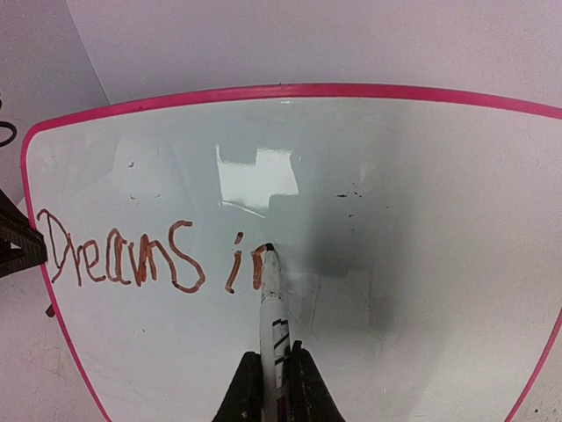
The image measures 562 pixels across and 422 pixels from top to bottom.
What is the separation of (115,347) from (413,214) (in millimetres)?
209

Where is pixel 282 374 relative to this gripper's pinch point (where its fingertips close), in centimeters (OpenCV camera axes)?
(0.0, -0.4, -1.4)

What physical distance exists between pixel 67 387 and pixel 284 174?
0.380m

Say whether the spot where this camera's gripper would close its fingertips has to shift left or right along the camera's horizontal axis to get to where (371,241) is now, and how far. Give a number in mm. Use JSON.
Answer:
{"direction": "right", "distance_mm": 43}

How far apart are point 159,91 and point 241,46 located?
11.10 inches

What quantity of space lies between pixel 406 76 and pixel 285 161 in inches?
16.84

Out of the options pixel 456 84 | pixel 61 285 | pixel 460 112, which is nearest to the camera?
pixel 460 112

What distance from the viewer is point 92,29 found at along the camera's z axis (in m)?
0.565

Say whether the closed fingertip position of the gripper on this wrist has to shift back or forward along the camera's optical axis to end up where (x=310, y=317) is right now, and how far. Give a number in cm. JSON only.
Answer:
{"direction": "forward", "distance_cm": 5.9}

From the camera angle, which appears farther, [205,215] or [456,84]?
[456,84]

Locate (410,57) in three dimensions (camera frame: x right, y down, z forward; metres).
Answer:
(0.219, -0.250, 0.411)

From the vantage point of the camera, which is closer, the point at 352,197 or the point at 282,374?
the point at 282,374

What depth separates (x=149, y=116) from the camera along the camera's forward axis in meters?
0.135

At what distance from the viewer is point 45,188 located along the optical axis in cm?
15.8

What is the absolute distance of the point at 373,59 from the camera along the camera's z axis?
0.440 m

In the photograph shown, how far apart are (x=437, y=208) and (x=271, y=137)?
8.4 cm

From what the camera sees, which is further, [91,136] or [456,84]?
[456,84]

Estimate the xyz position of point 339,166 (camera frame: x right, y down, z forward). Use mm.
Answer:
(28, -20, 130)

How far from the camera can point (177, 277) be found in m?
0.158

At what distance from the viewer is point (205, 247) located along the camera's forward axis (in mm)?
150

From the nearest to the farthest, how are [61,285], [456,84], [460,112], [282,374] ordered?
[282,374] < [460,112] < [61,285] < [456,84]

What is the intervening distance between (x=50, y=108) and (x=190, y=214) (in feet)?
2.403

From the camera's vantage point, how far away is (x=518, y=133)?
4.36 inches

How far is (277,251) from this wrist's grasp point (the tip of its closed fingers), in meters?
0.061

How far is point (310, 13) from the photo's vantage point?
1.360 feet

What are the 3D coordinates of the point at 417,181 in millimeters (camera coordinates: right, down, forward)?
(65, -14, 126)

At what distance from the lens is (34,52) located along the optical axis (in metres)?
0.489
